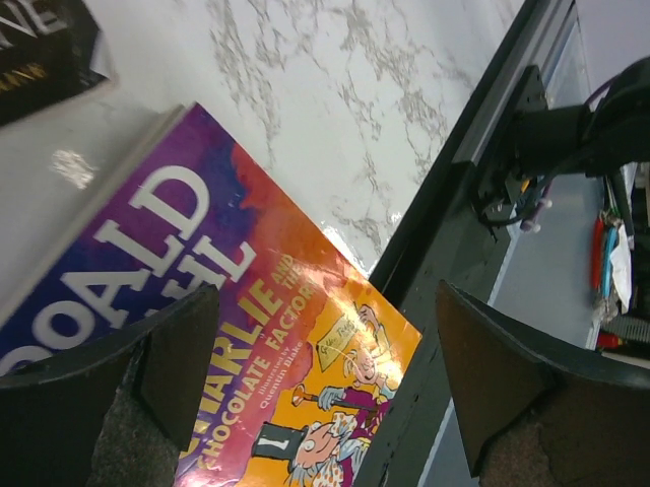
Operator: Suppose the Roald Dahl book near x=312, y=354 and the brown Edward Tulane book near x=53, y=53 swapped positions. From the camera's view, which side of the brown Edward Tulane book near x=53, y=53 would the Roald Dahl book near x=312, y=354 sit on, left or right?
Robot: left
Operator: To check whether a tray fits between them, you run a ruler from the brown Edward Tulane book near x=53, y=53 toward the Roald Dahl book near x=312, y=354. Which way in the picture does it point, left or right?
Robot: right
